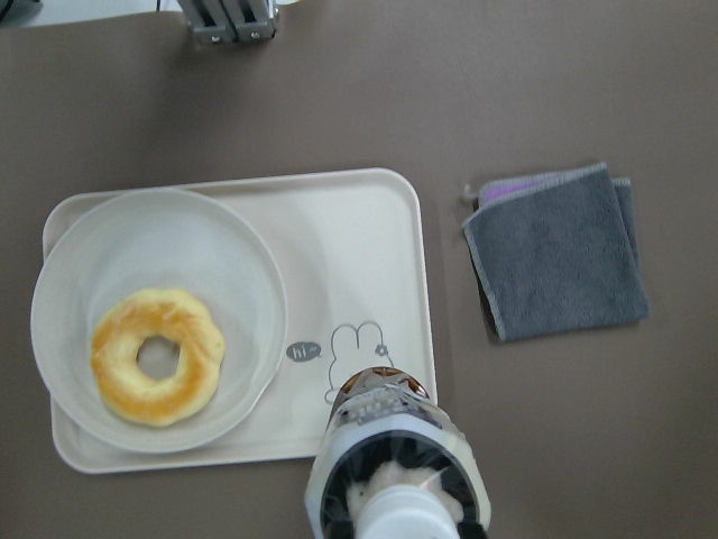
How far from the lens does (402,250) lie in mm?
429

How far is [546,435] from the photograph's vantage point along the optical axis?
0.420 m

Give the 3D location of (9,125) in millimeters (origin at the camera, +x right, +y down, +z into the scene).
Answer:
(-298, -121, 439)

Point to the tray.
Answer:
[369,224]

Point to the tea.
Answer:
[396,463]

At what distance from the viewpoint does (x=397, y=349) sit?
425 mm

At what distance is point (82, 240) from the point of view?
415 millimetres

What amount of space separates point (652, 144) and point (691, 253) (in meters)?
0.096

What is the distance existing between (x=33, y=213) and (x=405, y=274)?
31.6 cm

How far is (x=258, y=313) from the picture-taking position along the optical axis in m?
0.423

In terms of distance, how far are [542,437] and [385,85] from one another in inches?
12.50

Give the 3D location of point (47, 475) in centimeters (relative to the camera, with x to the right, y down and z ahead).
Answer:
(-25.7, 17.0, 42.4)

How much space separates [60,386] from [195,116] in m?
0.243

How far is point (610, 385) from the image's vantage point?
42.2 cm

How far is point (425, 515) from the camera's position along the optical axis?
180 millimetres

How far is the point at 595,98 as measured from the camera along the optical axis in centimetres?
43.5
